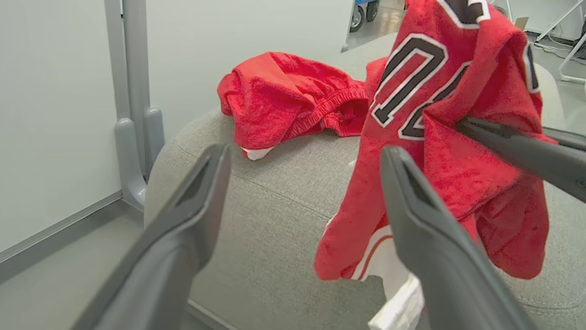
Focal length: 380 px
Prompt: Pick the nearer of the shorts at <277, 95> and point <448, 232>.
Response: point <448, 232>

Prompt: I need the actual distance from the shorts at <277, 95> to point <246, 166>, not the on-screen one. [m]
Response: 0.097

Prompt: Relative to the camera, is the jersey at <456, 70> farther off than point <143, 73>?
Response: No

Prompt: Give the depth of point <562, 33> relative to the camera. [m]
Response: 3.182

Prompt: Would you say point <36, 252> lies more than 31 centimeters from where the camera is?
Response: Yes

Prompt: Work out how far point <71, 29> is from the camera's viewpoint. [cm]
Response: 57.3

